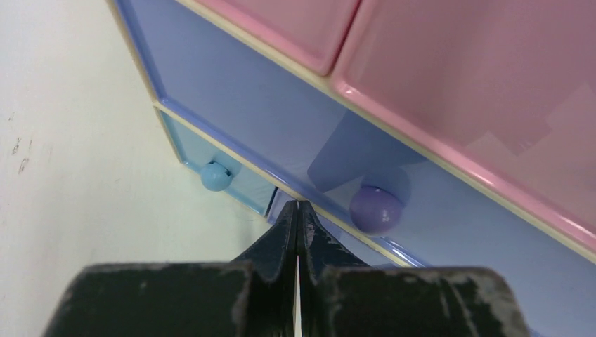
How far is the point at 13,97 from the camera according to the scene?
219 mm

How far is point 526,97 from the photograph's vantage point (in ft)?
0.205

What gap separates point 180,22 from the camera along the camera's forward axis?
0.096 meters

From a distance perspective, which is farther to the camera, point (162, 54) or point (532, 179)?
point (162, 54)

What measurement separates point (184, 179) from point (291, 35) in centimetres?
17.2

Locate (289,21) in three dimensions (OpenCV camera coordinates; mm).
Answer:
(-3, -36, 74)

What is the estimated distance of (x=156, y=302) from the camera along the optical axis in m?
0.031

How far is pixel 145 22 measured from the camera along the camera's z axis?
0.106 m

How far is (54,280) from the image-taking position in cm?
18.3

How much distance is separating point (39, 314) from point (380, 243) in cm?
19.9

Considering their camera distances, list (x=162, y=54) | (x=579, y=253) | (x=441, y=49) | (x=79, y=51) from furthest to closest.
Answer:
1. (x=79, y=51)
2. (x=162, y=54)
3. (x=579, y=253)
4. (x=441, y=49)

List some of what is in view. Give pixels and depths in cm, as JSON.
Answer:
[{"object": "purple drawer", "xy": [267, 105], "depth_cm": 10.8}, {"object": "purple knob", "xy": [377, 208], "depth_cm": 11.5}, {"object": "blue knob", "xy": [215, 176], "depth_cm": 18.5}]

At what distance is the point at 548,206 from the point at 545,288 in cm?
4.9

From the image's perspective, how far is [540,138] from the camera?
67mm

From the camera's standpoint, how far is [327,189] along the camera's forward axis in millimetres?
135

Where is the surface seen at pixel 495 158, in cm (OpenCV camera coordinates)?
(4.9, -0.3, 7.6)

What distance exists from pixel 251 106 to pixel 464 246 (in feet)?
0.319

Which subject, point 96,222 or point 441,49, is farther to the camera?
point 96,222
